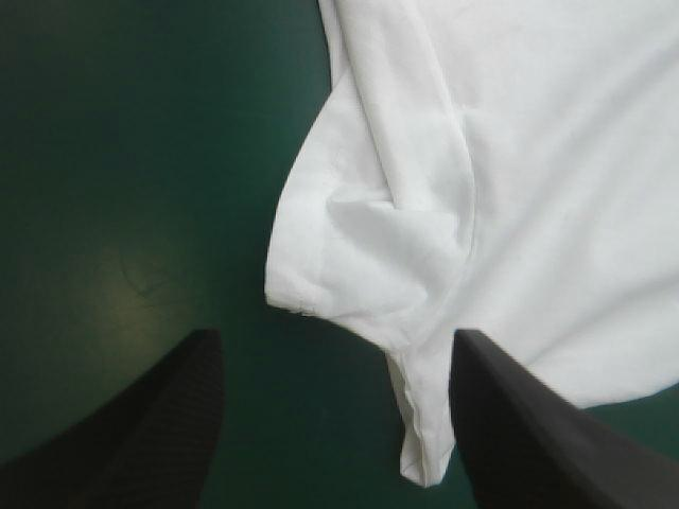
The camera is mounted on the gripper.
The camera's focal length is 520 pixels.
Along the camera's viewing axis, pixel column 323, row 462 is 25.5cm out.
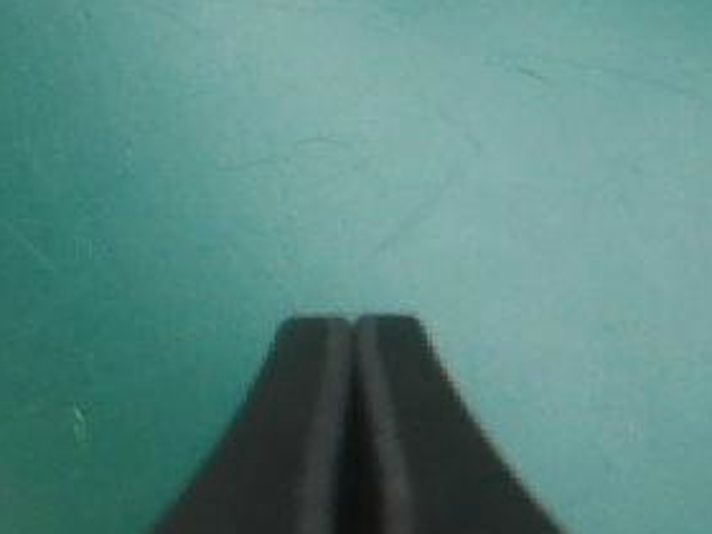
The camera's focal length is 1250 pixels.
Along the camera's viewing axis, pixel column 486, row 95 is 34.0cm out.
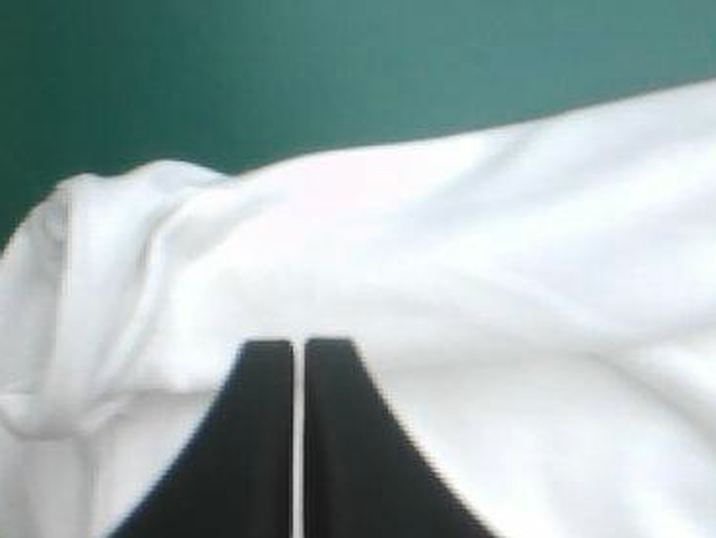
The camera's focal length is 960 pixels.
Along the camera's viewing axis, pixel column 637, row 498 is 24.2cm out.
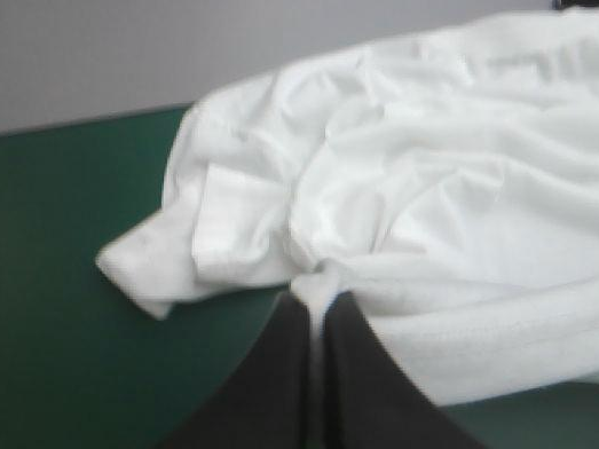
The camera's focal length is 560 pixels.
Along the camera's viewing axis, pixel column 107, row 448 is 30.3cm out.
